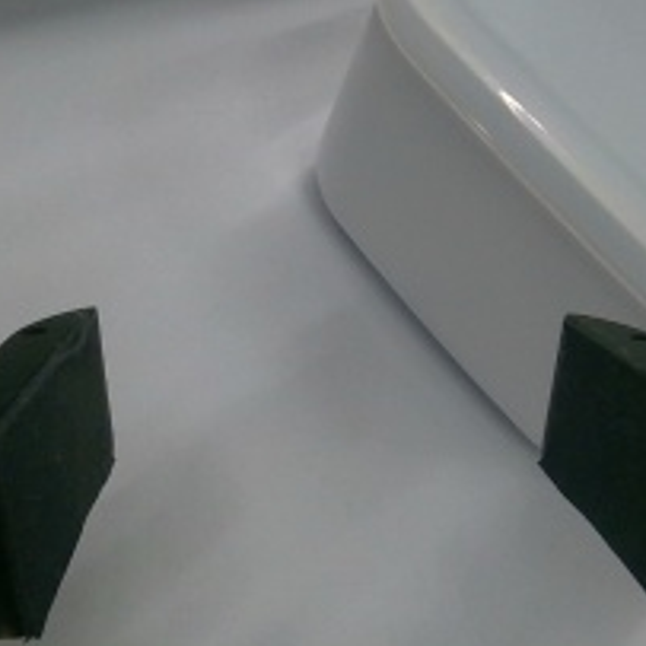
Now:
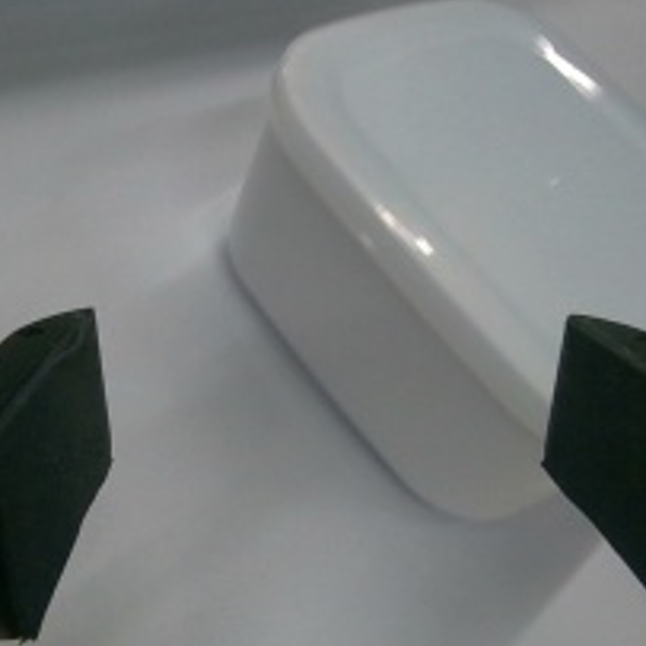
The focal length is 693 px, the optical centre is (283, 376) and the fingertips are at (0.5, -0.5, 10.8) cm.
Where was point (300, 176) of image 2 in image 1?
[413, 72]
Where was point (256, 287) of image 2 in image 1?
[347, 222]
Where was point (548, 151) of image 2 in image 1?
out of view
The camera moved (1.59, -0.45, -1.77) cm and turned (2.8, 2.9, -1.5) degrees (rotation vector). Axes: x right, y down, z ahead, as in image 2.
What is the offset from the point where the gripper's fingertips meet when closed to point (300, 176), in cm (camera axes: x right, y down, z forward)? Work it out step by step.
Same point in image 1: (413, 72)
Lens distortion: small
Without the rotation = (413, 72) rotated by (-2.8, -2.9, 1.5) degrees = (382, 117)
Parallax in x = 382 - 300 = 82 px
Pixels from centre = 382 - 283 = 99 px
Depth = (focal length * move right - pixels from centre * move ahead) / parallax = (693 * 1.59 - 99 * (-1.77)) / 82 = (1101.87 - (-175.23)) / 82 = 1277.1 / 82 = 15.6 cm
Right of the camera = (x - centre x) * depth / focal length = (300 - 283) * 15.6 / 693 = 0.4 cm
Down from the camera = (y - centre y) * depth / focal length = (176 - 376) * 15.6 / 693 = -4.5 cm
From the fingertips = (right, down, depth) - fingertips = (0.4, -4.5, 15.6) - (0.5, -0.5, 10.8) = (-0.1, -4.0, 4.8) cm
Would closing now pinch that exact spot? no
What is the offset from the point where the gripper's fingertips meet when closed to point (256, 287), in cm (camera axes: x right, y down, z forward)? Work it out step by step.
Same point in image 1: (347, 222)
Lens distortion: small
Without the rotation = (347, 222) rotated by (-2.8, -2.9, 1.5) degrees = (315, 259)
Parallax in x = 315 - 256 = 59 px
Pixels from centre = 315 - 283 = 32 px
Depth = (focal length * move right - pixels from centre * move ahead) / parallax = (693 * 1.59 - 32 * (-1.77)) / 59 = (1101.87 - (-56.64)) / 59 = 1158.51 / 59 = 19.6 cm
Right of the camera = (x - centre x) * depth / focal length = (256 - 283) * 19.6 / 693 = -0.8 cm
Down from the camera = (y - centre y) * depth / focal length = (287 - 376) * 19.6 / 693 = -2.5 cm
From the fingertips = (right, down, depth) - fingertips = (-0.8, -2.5, 19.6) - (0.5, -0.5, 10.8) = (-1.3, -2.0, 8.8) cm
Would closing now pinch that exact spot? no
